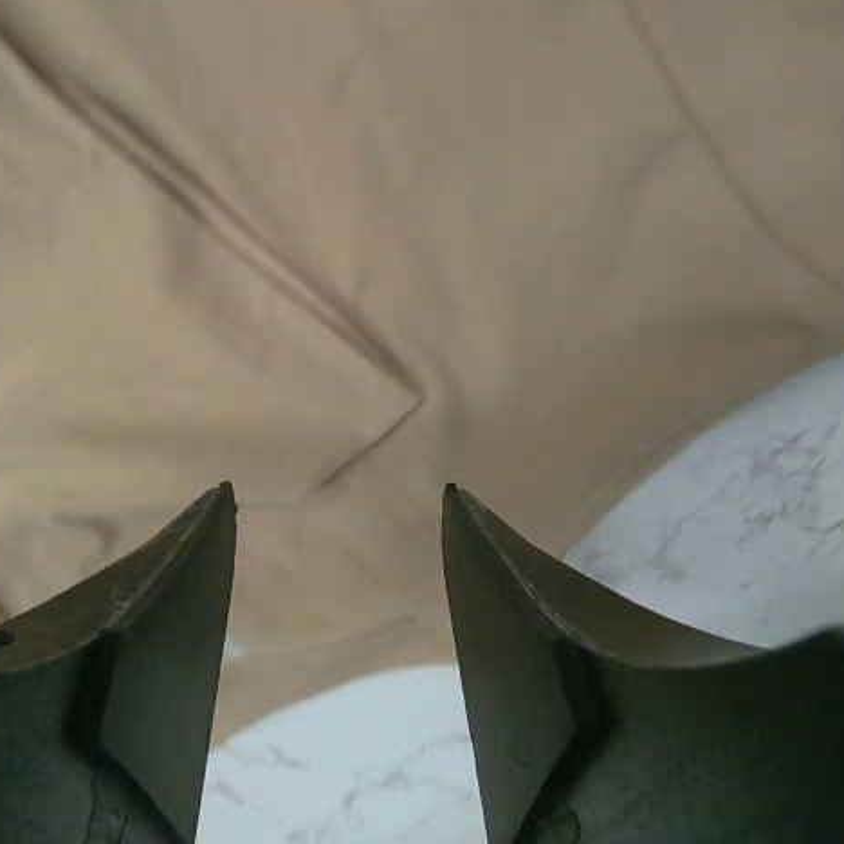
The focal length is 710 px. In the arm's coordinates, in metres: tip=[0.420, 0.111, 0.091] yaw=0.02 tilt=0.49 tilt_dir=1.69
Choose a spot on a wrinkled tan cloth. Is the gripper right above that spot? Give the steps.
Wrinkled tan cloth: at (226, 251)
Going straight down, the gripper lands at: (351, 389)
Error right in the picture ≈ -0.037 m
Error up in the picture ≈ 0.043 m
Picture right, in the arm's axes = (cos(yaw), sin(yaw)) = (cos(0.02), sin(0.02)) = (1.000, 0.020)
Picture up, in the arm's axes = (-sin(yaw), cos(yaw)) = (-0.020, 1.000)
Move = error right * picture right + error up * picture up = -0.037 * (1.000, 0.020) + 0.043 * (-0.020, 1.000) = (-0.038, 0.042) m
Target = tip + move = (0.420, 0.111) + (-0.038, 0.042) = (0.382, 0.153) m
Length of the move = sqrt((-0.038)^2 + 0.042^2) = 0.057 m
Lined up (within 0.02 m)? 0.057 >= 0.02, so no
